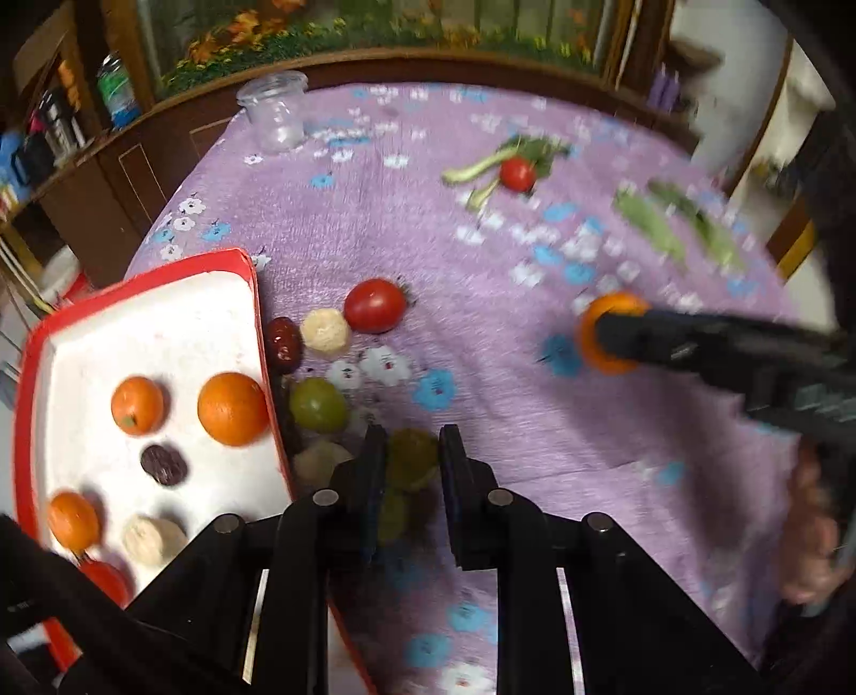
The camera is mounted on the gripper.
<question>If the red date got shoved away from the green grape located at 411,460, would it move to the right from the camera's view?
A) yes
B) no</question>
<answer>B</answer>
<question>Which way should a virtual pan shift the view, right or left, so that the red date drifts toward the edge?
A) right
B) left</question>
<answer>A</answer>
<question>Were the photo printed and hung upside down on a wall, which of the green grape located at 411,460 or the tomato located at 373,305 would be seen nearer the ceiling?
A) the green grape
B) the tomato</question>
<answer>A</answer>
